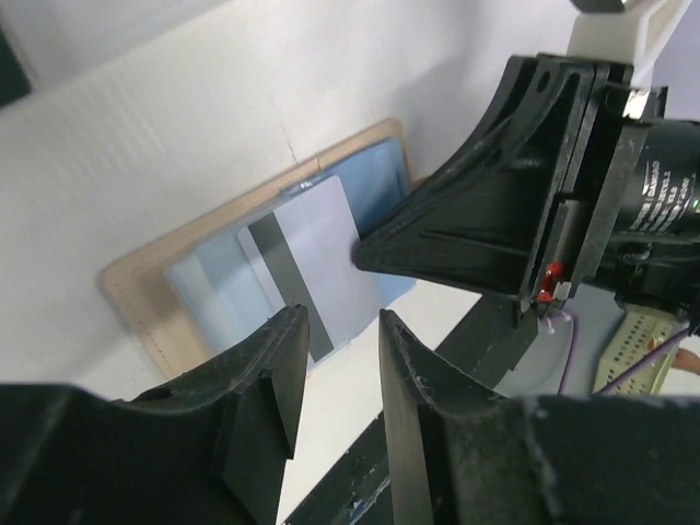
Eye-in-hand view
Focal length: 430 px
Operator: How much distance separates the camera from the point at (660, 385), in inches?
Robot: The depth is 28.1 inches.
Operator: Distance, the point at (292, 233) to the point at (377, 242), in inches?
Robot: I get 1.6 inches.
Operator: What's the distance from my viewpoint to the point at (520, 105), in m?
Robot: Around 0.176 metres.
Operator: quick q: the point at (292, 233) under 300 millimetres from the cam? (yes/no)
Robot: yes
